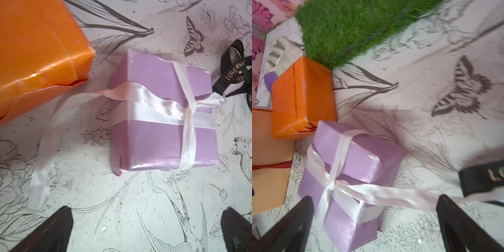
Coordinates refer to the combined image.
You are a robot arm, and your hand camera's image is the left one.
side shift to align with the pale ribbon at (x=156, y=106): 1.0 cm right
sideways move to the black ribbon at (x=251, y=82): 26.7 cm right
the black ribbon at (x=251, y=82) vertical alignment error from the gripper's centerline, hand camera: 1.0 cm up
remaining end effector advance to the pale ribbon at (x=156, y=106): 10.8 cm
